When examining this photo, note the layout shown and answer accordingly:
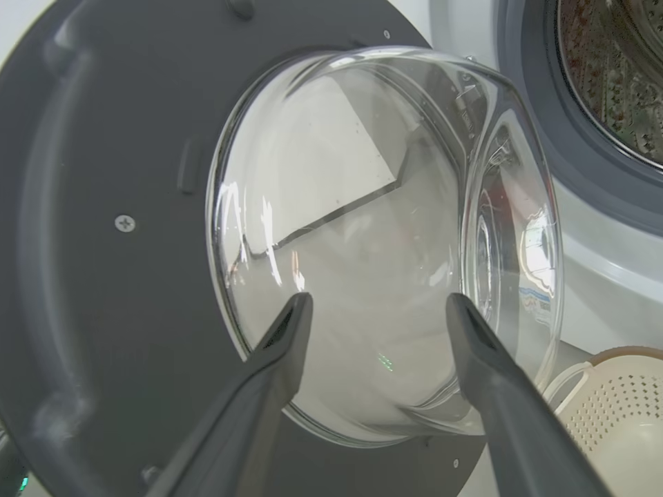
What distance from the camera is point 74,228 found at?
15.0 cm

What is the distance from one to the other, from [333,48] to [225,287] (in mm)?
190

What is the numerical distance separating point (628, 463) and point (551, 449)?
58.1 centimetres

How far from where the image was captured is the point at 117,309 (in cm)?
15.2

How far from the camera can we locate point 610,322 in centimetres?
42.7

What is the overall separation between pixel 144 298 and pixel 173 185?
0.181 feet

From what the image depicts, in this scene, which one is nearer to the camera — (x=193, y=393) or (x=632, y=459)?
(x=193, y=393)

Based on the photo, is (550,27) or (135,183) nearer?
(135,183)

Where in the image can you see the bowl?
(369, 241)

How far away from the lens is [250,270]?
18.5 cm

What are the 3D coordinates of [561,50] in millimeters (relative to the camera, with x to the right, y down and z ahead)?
(254, -222, 361)

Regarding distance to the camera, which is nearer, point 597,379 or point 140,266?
point 140,266

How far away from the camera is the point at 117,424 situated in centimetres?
14.5

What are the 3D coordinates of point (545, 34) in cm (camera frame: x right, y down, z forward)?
(21.7, -21.9, 33.4)

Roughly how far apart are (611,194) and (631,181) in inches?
1.48

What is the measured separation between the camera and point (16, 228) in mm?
141

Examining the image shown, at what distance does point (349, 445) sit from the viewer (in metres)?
0.211

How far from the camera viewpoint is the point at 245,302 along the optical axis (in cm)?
18.2
